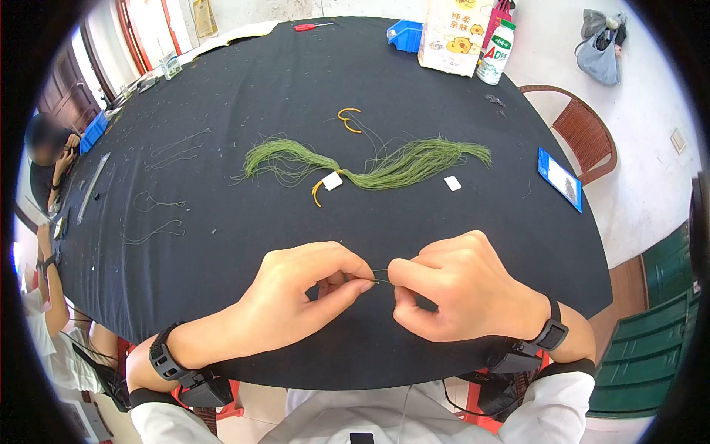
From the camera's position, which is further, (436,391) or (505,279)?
(436,391)

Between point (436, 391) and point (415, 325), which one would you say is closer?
point (415, 325)

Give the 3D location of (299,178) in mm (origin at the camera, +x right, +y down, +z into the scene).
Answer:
(-77, -62, 269)

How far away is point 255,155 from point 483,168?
33.2 cm

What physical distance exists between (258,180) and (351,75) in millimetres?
295

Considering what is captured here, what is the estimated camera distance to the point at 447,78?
0.408 meters

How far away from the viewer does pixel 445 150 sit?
1.003ft

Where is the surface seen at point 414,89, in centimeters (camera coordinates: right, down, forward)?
(10.2, -27.1, 37.3)

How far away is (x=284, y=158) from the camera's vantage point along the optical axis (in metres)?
0.282

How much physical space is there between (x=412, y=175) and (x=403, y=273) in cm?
17.2

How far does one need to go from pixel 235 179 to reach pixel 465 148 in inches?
13.30

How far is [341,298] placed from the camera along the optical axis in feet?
0.517

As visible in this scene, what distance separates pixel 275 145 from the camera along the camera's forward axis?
0.290 metres

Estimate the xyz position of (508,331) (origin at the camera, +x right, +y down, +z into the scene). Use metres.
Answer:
(0.114, 0.080, 0.136)

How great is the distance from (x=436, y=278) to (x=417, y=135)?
0.257m

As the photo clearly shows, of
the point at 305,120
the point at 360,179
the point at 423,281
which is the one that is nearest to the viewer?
the point at 423,281

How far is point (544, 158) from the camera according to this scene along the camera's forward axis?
32.2 cm

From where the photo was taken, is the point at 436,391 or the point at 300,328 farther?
the point at 436,391

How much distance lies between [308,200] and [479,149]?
27.2cm

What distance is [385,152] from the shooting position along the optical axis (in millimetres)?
294

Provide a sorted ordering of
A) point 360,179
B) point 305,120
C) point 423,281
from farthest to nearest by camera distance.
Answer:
point 305,120
point 360,179
point 423,281

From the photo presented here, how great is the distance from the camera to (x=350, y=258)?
159mm

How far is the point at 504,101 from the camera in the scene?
1.282ft
